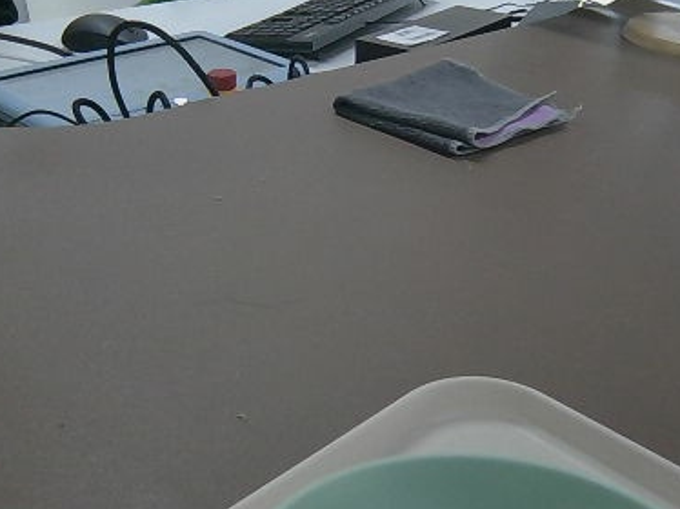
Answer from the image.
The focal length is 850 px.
[request] Give the depth of the point at x=170, y=351 relative to the camera. Measure in millimetres. Roughly is fine.
[reply] Around 346 millimeters.
[request] Is it more than 250 millimeters from the camera to the point at x=664, y=335?
[reply] Yes.
[request] Is the point at x=40, y=335 nearer to the camera than the point at x=511, y=251, or the other way round?
[reply] The point at x=40, y=335.
